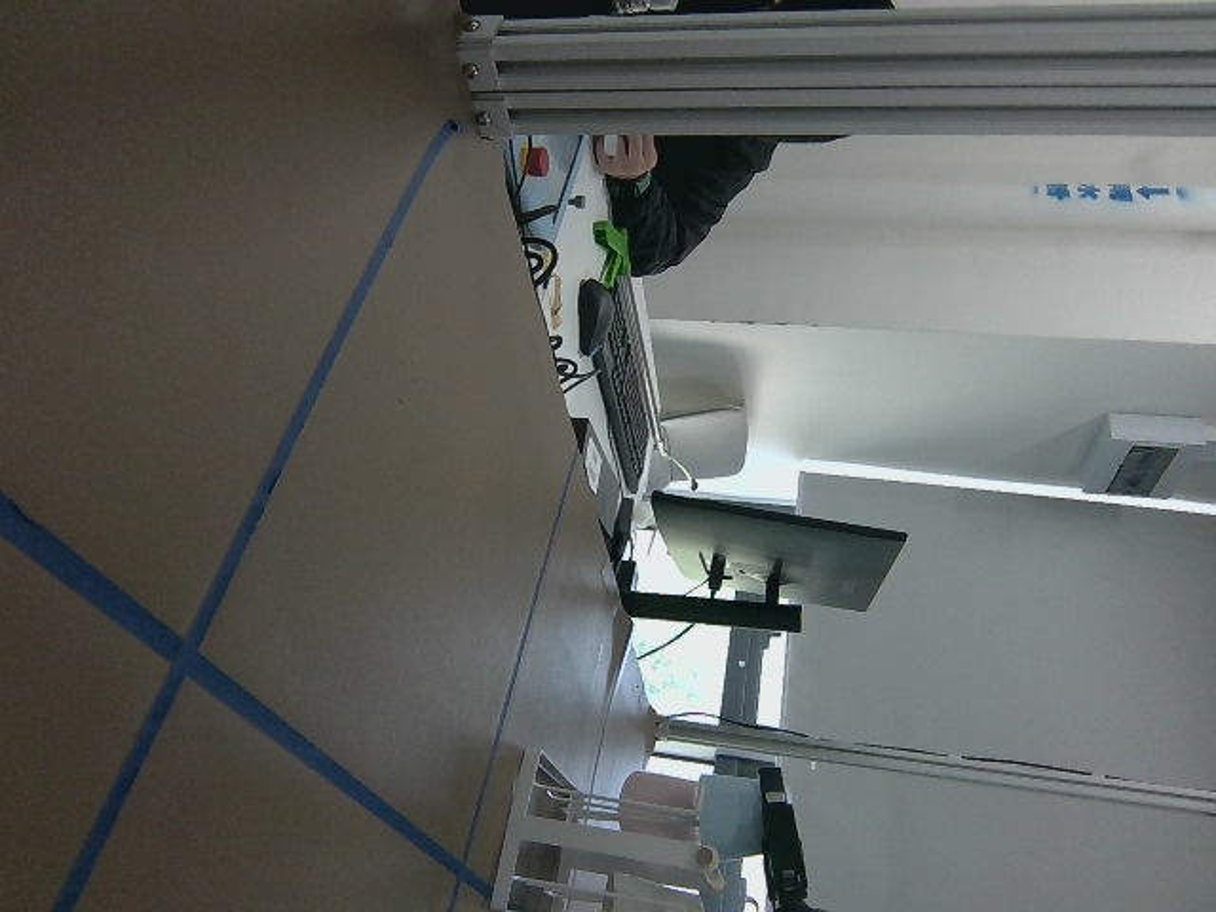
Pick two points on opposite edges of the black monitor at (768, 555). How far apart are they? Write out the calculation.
Physical size ~ 30.8 cm
Edges: (664, 537), (883, 575)
Size in the image = sqrt((883 - 664)**2 + (575 - 537)**2) = 222 px
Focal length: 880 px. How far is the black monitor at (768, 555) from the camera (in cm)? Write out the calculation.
Depth = focal length * physical size / size in the image = 880 * 30.8 / 222 = 122.1 cm
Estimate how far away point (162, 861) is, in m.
0.336
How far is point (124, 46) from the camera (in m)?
0.288
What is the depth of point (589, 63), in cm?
51.4
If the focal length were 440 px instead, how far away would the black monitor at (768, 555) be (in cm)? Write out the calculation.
Depth = focal length * physical size / size in the image = 440 * 30.8 / 222 = 61.0 cm
